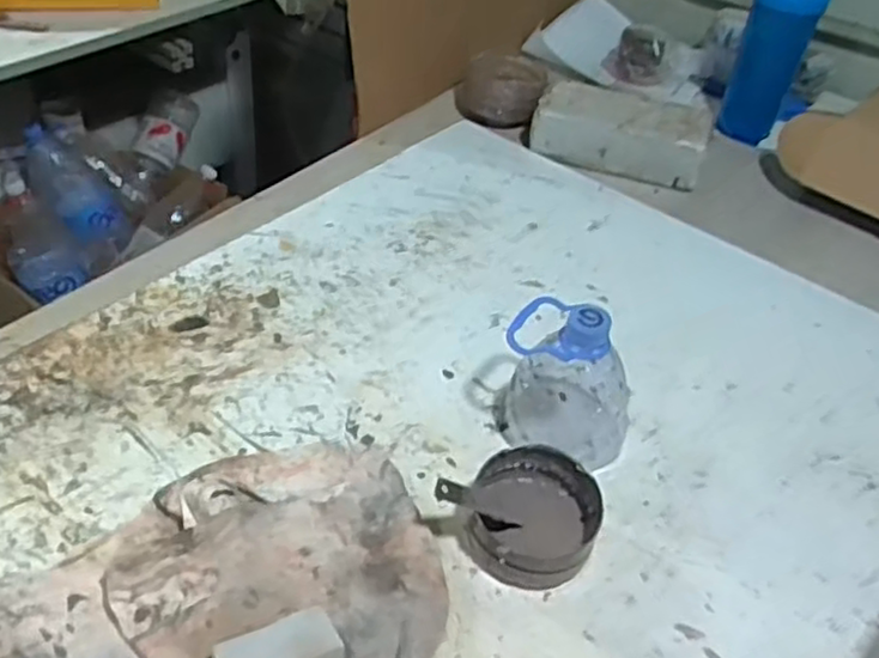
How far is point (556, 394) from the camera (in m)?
0.597
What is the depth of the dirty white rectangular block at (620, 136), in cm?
101.3
